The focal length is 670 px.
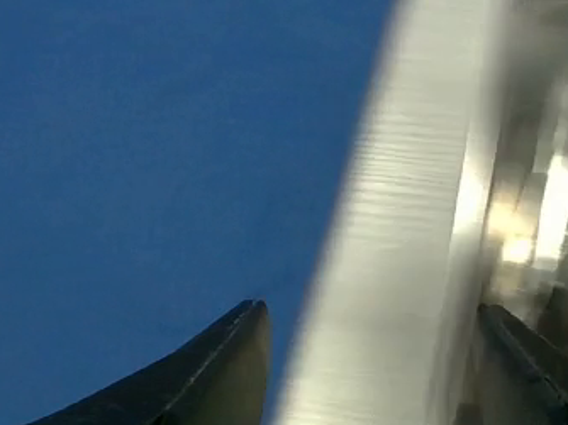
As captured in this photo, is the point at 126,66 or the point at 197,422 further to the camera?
the point at 126,66

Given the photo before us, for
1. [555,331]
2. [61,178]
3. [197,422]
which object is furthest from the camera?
[61,178]

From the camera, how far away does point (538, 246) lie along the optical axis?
9.40 inches

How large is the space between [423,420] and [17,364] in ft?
0.517

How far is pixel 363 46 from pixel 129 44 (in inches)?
3.57

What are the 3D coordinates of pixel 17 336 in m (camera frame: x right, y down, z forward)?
(-0.102, 0.048, 0.272)

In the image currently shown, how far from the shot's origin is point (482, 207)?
0.243m

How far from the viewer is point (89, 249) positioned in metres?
0.268

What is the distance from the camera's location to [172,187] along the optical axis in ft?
0.863

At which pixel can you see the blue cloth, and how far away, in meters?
(89,109), 0.270 meters

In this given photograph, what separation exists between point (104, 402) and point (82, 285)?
0.183m

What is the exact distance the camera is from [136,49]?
267 millimetres

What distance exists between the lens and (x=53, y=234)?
0.271m

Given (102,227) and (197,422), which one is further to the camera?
(102,227)

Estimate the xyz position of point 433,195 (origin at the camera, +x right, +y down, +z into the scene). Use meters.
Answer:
(0.056, -0.006, 0.247)

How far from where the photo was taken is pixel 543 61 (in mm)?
241

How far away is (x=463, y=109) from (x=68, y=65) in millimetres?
154

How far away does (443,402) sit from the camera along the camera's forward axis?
0.780 feet
